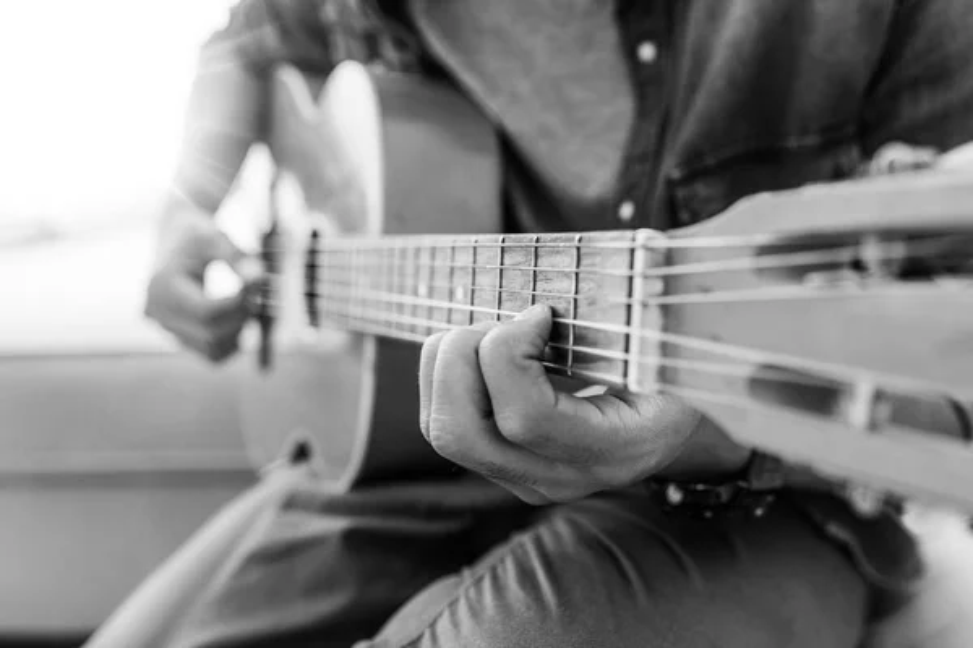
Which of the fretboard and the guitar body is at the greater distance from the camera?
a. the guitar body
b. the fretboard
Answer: a
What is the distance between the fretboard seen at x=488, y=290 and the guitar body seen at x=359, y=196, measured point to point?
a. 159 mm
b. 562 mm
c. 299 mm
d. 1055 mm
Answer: c
